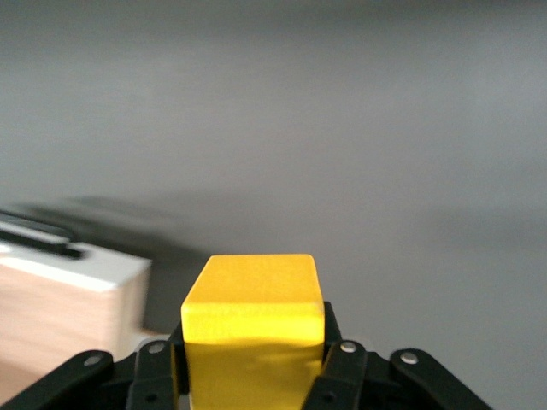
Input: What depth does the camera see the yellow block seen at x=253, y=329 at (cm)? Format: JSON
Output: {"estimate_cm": 10.8}
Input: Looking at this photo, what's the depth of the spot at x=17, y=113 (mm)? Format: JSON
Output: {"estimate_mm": 499}
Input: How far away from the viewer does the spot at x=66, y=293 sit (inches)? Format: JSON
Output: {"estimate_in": 18.1}
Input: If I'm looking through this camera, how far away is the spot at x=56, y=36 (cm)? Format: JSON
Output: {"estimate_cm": 45.7}
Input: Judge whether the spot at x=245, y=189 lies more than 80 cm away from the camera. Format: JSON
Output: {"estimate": false}
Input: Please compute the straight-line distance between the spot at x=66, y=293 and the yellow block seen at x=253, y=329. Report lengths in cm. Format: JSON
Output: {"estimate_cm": 46.0}
